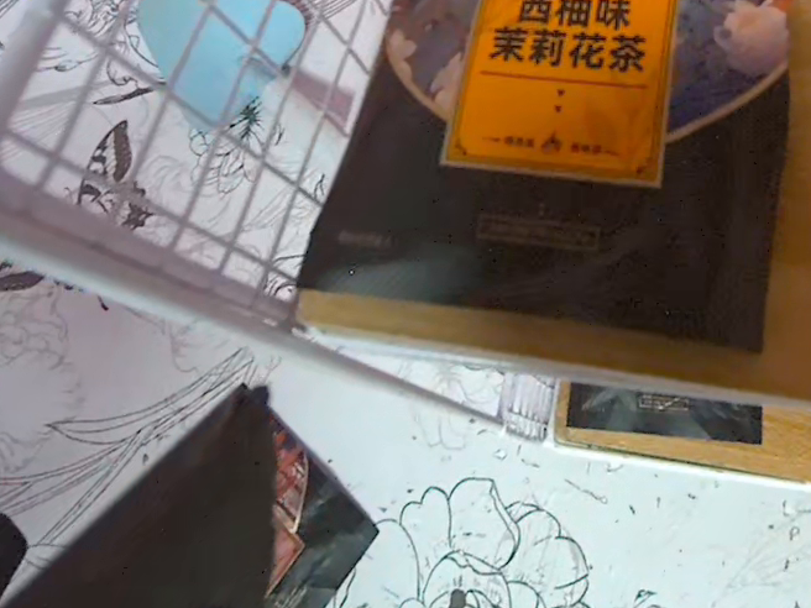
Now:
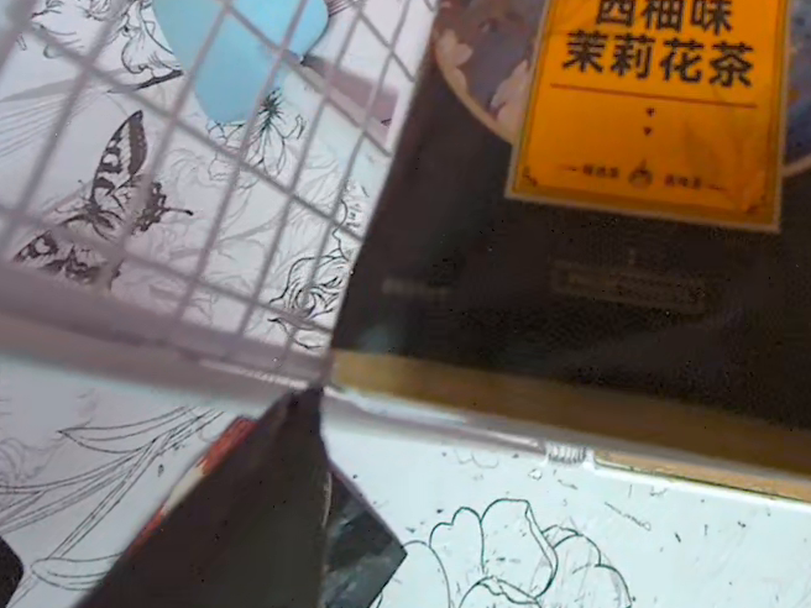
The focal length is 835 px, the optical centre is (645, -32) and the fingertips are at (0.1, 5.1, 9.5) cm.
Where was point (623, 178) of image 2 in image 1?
[537, 147]
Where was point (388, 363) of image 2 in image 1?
[343, 301]
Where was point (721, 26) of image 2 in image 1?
[620, 22]
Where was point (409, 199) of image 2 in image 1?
[362, 168]
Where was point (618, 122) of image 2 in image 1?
[534, 102]
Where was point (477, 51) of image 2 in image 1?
[421, 46]
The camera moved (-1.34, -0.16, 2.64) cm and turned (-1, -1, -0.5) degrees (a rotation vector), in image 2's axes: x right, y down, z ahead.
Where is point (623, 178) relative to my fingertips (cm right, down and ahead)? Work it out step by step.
In image 1: (537, 147)
Lens distortion: small
Corrected for the turn = (537, 147) rotated by (1, 1, 0.5) degrees = (551, 131)
Disparity in x = 551 - 623 = -72 px
Pixels from centre = 551 - 645 = -94 px
Depth = (focal length * move right - pixels from centre * move ahead) / disparity = (835 * (-1.34) - (-94) * 2.64) / (-72) = (-1118.9 - (-248.16)) / (-72) = -870.74 / (-72) = 12.1 cm
Right of the camera = (x - centre x) * depth / focal length = (623 - 645) * 12.1 / 835 = -0.3 cm
Down from the camera = (y - centre y) * depth / focal length = (178 - (-32)) * 12.1 / 835 = 3.0 cm
Offset = (right, down, depth) - fingertips = (-0.3, 3.0, 12.1) - (0.1, 5.1, 9.5) = (-0.4, -2.1, 2.6) cm
Between the fingers? no
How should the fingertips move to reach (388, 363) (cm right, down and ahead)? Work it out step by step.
In image 1: (343, 301)
Lens distortion: small
Corrected for the turn = (343, 301) rotated by (1, 1, 0.5) degrees = (359, 280)
Disparity in y = 280 - 363 = -83 px
Pixels from centre = 280 - (-32) = 312 px
Depth = (focal length * move down - pixels from centre * move ahead) / disparity = (835 * (-0.16) - 312 * 2.64) / (-83) = (-133.6 - 823.68) / (-83) = -957.28 / (-83) = 11.5 cm
Right of the camera ≈ -3.5 cm
Down from the camera ≈ 5.1 cm
Offset = (right, down, depth) - fingertips = (-3.5, 5.1, 11.5) - (0.1, 5.1, 9.5) = (-3.6, 0.0, 2.0) cm
Between the fingers? no
